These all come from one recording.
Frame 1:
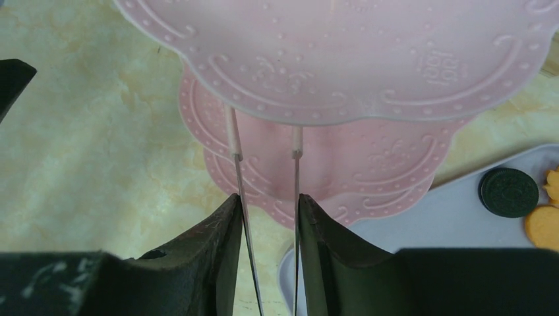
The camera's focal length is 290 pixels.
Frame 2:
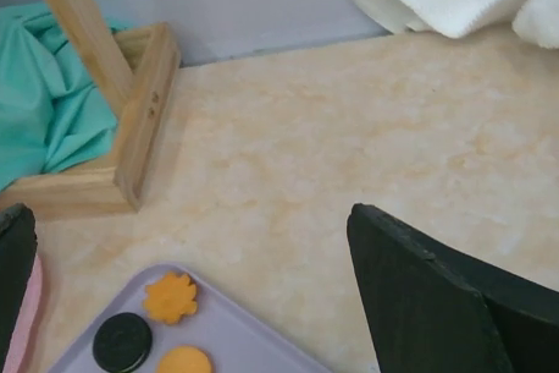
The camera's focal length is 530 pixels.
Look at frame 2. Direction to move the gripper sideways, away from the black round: right.
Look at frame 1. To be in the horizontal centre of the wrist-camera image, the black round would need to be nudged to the left.
